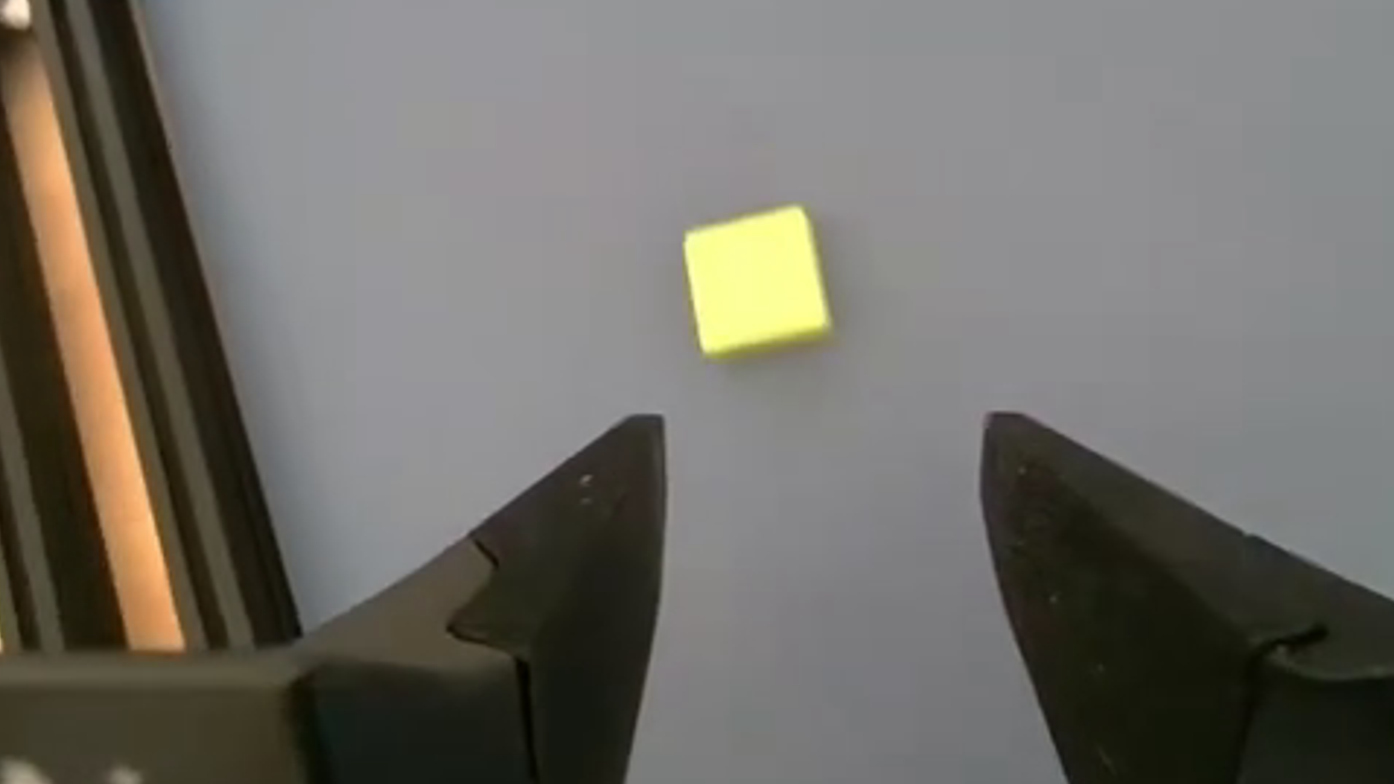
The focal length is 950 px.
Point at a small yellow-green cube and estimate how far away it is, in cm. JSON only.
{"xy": [759, 278], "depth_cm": 23.0}
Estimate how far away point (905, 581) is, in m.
0.225
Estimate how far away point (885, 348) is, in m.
0.236
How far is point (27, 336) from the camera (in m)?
0.271
